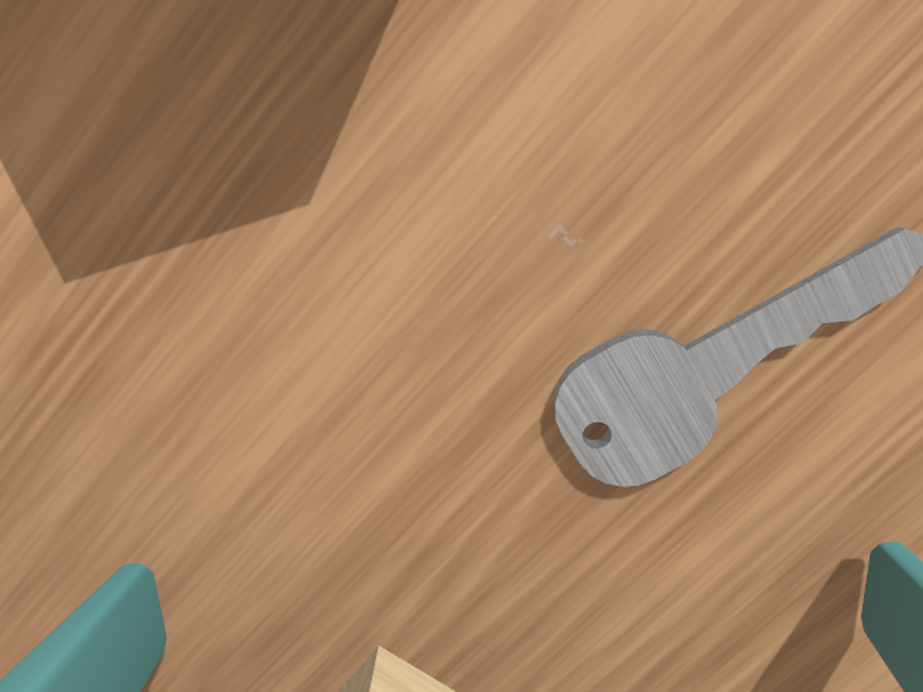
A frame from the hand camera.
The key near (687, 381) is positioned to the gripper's right.
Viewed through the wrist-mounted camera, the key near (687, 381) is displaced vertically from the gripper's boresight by 3.4 cm up.
